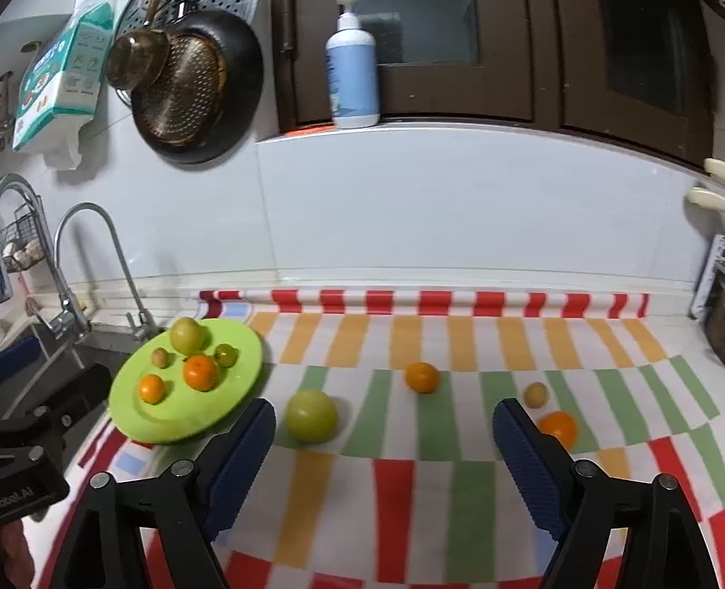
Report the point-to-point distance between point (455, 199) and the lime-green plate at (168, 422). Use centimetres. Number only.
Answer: 42.0
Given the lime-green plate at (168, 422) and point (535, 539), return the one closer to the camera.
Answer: point (535, 539)
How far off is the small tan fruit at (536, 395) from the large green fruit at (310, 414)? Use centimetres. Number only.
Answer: 21.3
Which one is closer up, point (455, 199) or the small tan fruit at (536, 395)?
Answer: small tan fruit at (536, 395)
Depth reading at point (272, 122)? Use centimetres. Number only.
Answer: 40.3
